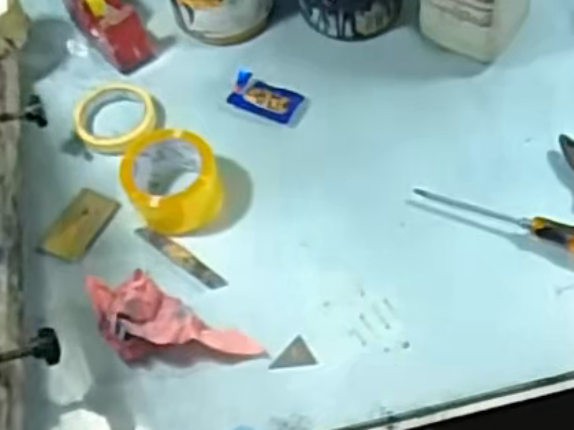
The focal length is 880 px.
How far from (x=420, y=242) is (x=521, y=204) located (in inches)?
4.88

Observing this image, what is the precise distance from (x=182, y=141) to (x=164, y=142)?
25mm

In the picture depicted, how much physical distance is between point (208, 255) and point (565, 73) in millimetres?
476

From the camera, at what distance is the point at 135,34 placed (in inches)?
44.49

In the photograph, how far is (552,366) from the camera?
868mm

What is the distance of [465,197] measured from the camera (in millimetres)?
982

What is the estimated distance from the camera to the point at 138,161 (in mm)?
1037

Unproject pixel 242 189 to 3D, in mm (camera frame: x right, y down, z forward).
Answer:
(-47, -29, 1028)

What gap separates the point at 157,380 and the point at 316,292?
18.8cm

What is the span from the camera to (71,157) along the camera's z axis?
3.664ft

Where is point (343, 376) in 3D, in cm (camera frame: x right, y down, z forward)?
(6.1, 16.6, 89.7)

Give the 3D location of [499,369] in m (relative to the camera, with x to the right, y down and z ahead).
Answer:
(0.220, 0.159, 0.876)

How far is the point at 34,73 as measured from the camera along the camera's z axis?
47.49 inches

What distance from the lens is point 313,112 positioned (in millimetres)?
1087

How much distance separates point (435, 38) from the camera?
3.597 feet

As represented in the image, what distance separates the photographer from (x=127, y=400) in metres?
0.946

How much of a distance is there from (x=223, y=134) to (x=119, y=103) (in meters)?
0.153

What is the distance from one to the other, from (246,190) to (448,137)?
9.82 inches
